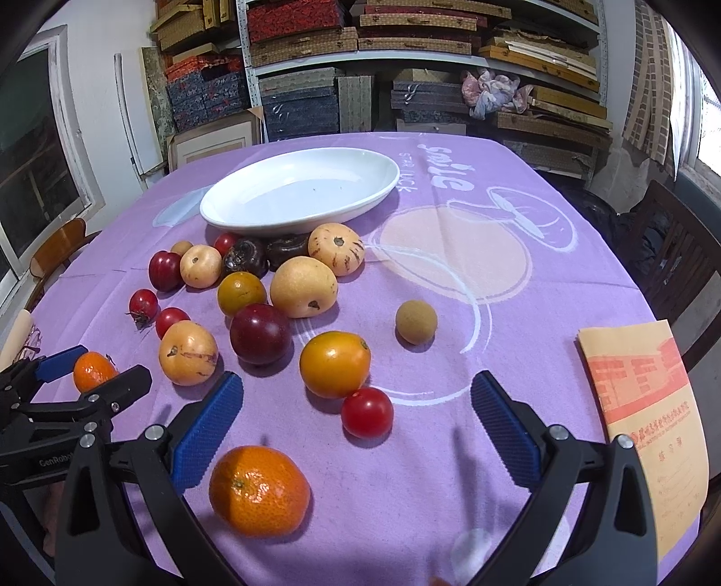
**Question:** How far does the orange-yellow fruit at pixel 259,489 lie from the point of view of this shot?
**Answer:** Maybe 89 mm.

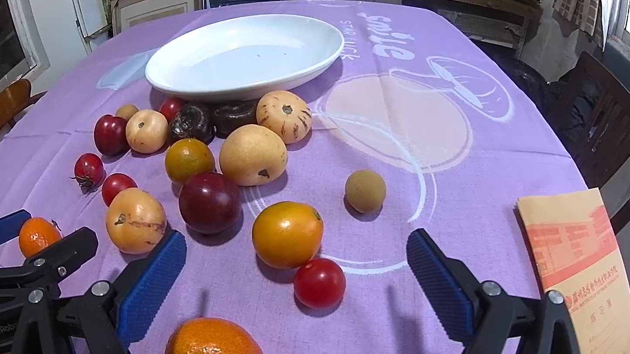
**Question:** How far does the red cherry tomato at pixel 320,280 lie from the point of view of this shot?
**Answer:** Maybe 124 mm.

